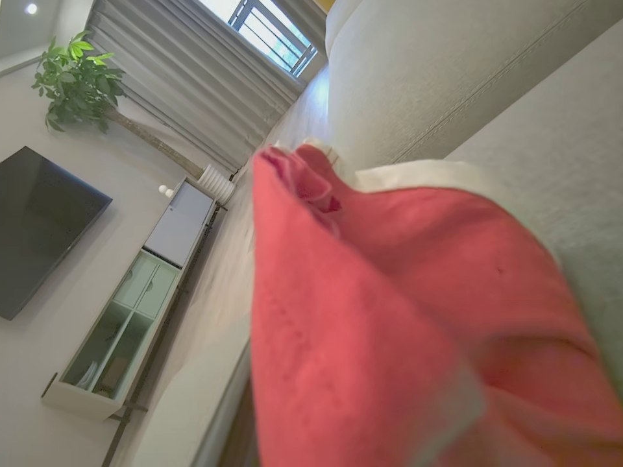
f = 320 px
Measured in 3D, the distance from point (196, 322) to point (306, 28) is 2.79 m.
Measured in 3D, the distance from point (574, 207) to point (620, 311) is 0.06 m.
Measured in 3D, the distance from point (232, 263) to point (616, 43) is 1.93 m.
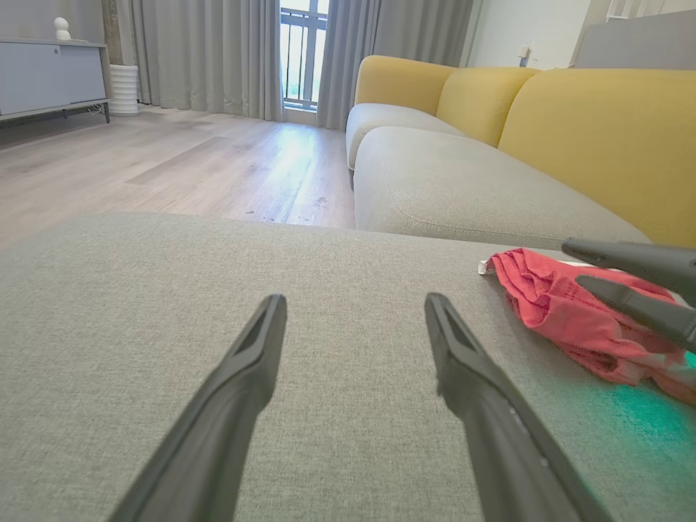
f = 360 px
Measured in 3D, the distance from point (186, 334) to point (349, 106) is 3.55 m.
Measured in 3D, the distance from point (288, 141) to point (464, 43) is 1.88 m.
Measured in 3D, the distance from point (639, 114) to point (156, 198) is 1.57 m.
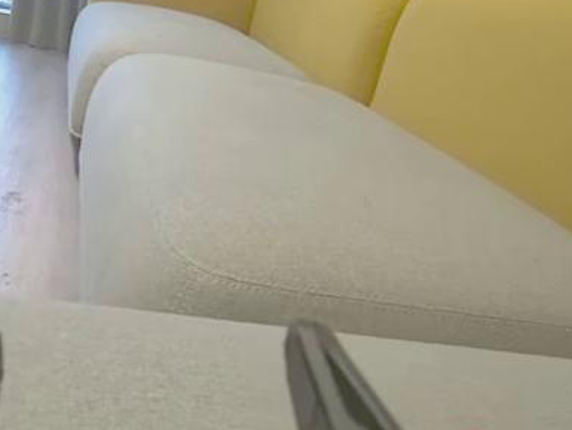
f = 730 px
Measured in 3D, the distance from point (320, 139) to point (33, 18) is 2.80 m.
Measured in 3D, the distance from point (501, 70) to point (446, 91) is 0.15 m.
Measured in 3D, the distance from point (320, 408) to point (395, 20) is 1.71 m.
